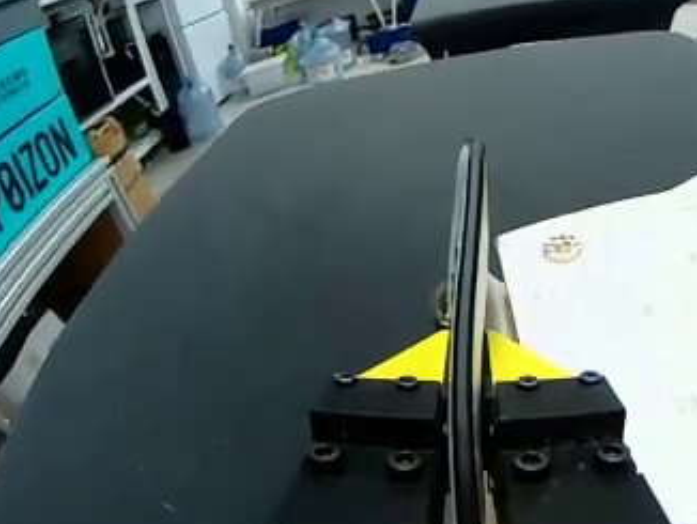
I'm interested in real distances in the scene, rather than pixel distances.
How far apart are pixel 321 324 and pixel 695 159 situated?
285 mm

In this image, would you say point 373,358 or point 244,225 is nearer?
point 373,358

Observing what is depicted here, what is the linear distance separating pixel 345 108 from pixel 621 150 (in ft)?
1.147

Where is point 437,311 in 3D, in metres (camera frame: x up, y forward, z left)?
(-0.027, 0.241, -0.047)

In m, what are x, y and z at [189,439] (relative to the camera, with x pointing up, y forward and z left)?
(-0.098, 0.225, 0.091)

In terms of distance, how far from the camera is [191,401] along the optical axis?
0.811ft

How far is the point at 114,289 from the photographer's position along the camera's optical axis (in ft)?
1.221

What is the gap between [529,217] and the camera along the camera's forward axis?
0.896 ft

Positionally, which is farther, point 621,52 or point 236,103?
point 236,103

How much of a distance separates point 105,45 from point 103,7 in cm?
38.8

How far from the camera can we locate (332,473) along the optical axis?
0.250 feet

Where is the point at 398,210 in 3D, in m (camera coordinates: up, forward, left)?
(0.037, 0.327, -0.037)

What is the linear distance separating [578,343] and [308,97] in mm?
569

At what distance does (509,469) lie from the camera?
6.9 centimetres

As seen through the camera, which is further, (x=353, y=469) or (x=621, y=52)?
(x=621, y=52)

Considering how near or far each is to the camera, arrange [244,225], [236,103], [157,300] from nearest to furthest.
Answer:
[157,300], [244,225], [236,103]

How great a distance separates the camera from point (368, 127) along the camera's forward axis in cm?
47.0

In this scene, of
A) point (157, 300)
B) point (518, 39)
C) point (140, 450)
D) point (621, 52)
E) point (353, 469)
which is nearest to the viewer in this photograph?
point (353, 469)

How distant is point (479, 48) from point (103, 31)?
10.558 feet

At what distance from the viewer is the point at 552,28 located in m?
0.823

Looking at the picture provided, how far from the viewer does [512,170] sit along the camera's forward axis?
32.0cm

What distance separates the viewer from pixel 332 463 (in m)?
0.076
